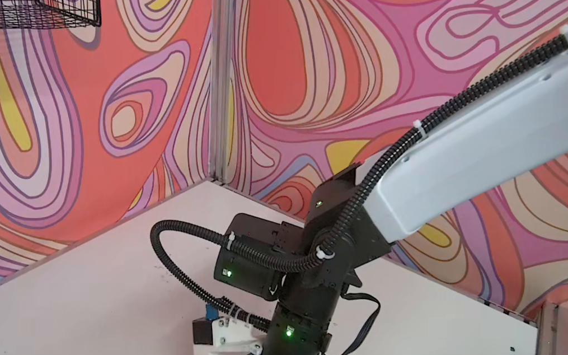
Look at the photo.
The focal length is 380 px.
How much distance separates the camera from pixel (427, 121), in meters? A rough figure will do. Roughly 0.32 meters from the viewpoint.
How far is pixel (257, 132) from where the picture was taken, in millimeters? Its depth is about 913 millimeters.
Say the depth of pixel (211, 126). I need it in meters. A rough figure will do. Maybe 0.95 meters.
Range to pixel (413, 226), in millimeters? I'd say 319 millimeters.
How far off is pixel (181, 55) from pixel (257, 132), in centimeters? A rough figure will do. Best guess: 24 centimeters.
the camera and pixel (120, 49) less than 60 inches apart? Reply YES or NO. YES
